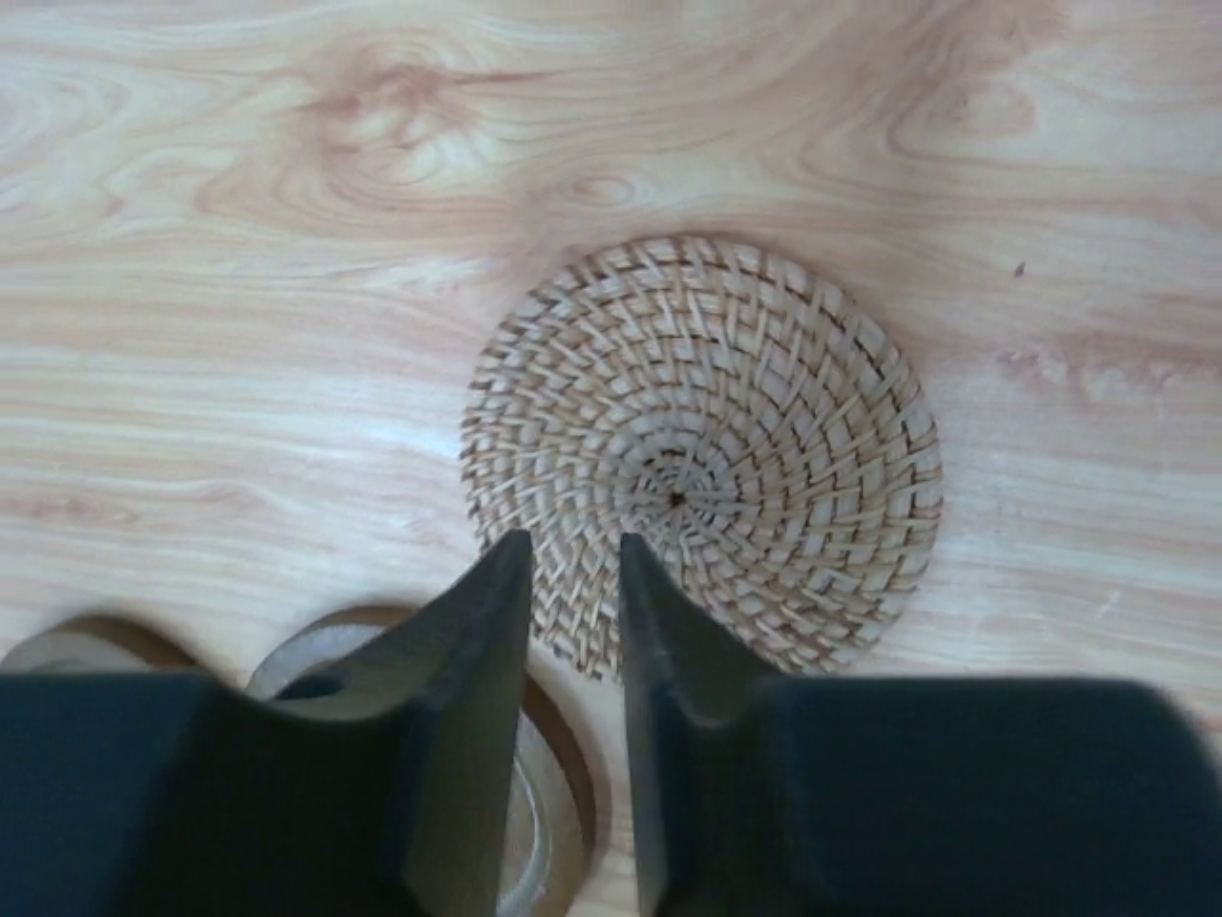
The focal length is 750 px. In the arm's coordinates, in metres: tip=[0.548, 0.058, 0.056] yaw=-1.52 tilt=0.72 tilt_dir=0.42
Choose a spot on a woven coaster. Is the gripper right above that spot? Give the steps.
Woven coaster: at (684, 392)
Where the gripper would land: (607, 518)
Error right in the picture: about 0.018 m
Error up in the picture: about 0.030 m
Picture right, in the arm's axes = (cos(yaw), sin(yaw)) = (cos(-1.52), sin(-1.52)) = (0.051, -0.999)
Picture up, in the arm's axes = (-sin(yaw), cos(yaw)) = (0.999, 0.051)
Move = error right * picture right + error up * picture up = 0.018 * (0.051, -0.999) + 0.030 * (0.999, 0.051) = (0.031, -0.016) m
New position = tip + move = (0.548, 0.058) + (0.031, -0.016) = (0.579, 0.042) m
Distance to move = sqrt(0.031^2 + (-0.016)^2) = 0.035 m
Lined up (within 0.02 m)? 0.035 >= 0.02, so no
